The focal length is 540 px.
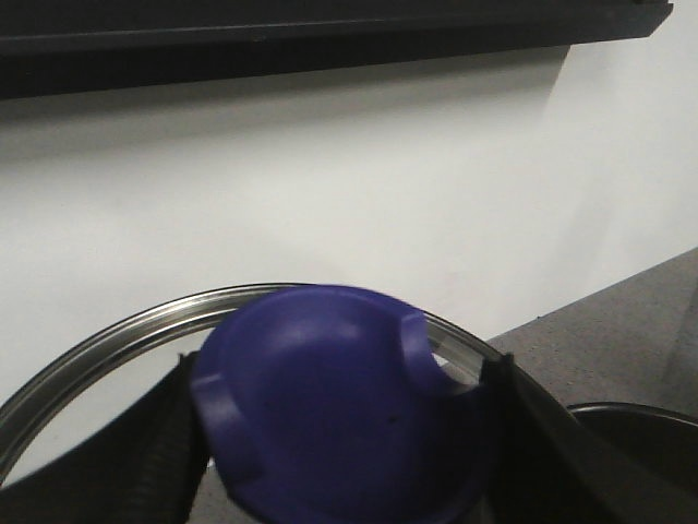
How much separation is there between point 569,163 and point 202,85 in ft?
1.189

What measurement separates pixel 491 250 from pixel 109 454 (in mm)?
463

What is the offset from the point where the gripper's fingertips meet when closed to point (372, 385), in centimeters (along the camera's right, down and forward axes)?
(0.5, -0.2, 0.0)

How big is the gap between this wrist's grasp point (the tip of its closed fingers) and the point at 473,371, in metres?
0.085

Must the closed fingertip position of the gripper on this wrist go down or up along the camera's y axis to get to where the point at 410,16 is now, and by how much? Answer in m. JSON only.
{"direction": "up", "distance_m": 0.148}

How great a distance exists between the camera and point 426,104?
0.394 m

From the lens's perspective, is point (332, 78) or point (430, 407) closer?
point (430, 407)

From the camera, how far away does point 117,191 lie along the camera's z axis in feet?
0.971

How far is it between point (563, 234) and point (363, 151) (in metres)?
0.284

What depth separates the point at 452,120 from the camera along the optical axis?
413 mm

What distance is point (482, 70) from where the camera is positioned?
411 millimetres

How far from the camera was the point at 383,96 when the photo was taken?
1.215ft

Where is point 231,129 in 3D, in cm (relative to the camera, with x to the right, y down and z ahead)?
(-7.0, -6.6, 31.9)

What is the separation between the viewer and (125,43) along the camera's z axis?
0.684ft

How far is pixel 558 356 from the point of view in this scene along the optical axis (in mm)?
544

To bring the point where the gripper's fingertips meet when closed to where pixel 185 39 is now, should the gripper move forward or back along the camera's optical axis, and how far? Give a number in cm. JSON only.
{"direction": "forward", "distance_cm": 10.4}

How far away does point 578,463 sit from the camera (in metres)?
0.075

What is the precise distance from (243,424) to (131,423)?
0.021 metres

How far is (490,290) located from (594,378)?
127 mm

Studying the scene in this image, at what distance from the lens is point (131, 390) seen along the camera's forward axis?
349 mm

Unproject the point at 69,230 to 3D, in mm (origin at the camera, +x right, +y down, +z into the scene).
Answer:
(-150, -5, 290)

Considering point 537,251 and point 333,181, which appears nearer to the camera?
point 333,181

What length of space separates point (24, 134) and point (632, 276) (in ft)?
2.192

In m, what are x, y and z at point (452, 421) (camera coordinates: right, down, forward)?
(0.020, 0.035, 0.106)

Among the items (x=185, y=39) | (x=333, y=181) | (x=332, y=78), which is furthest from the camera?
(x=333, y=181)

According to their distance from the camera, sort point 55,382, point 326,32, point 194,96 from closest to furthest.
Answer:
point 55,382 → point 326,32 → point 194,96

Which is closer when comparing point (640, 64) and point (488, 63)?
point (488, 63)
